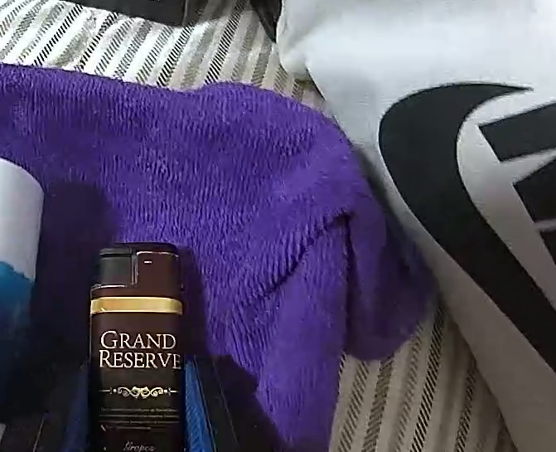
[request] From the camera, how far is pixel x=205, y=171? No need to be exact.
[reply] About 0.13 metres.
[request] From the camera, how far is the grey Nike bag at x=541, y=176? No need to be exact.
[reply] About 0.10 metres.
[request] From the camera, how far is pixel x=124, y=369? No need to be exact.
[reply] About 0.11 metres.
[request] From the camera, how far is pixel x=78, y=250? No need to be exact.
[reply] About 0.13 metres.
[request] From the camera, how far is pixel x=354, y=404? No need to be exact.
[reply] About 0.14 metres.
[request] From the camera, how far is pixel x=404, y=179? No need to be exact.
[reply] About 0.13 metres.
